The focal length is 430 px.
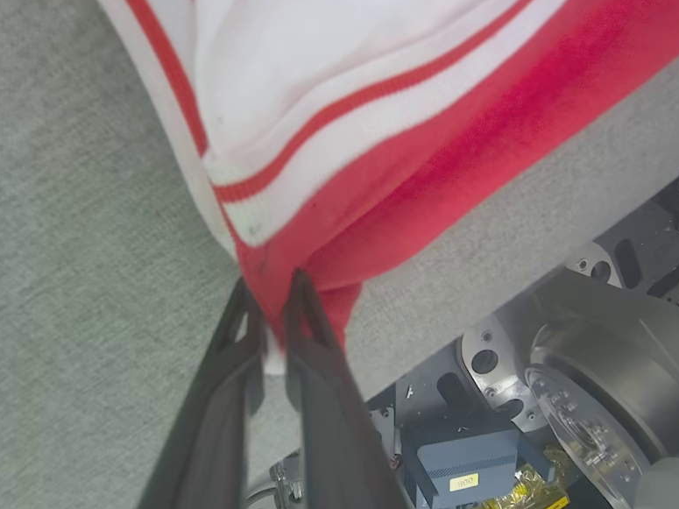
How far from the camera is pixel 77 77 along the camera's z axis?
0.08 m

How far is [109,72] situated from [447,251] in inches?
3.98

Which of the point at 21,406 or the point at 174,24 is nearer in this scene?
the point at 174,24

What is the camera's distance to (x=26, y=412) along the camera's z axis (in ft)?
0.35

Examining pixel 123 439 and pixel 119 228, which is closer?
pixel 119 228

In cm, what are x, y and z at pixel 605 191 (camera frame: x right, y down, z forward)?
(8.5, -2.0, 14.3)

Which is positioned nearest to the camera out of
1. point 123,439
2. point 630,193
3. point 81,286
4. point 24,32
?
point 24,32

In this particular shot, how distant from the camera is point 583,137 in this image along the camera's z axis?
133 millimetres

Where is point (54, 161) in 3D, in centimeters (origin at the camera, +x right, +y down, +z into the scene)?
(-6.2, -2.1, 8.8)

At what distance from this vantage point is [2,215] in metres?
0.09

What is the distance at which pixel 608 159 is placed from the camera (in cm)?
13.9

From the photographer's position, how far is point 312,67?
9.4cm

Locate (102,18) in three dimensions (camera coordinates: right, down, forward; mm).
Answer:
(-48, -48, 81)

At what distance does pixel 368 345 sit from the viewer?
5.45 inches

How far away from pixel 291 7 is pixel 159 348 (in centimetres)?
9.0

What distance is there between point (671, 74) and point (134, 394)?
18.4cm

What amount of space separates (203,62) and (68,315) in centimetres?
7.0

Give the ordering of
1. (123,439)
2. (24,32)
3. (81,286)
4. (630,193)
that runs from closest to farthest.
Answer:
(24,32), (81,286), (123,439), (630,193)

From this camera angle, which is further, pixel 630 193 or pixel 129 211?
pixel 630 193

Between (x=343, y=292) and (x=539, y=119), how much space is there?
72 millimetres

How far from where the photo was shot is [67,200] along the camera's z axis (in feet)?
0.30

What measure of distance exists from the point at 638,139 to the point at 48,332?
0.590 ft
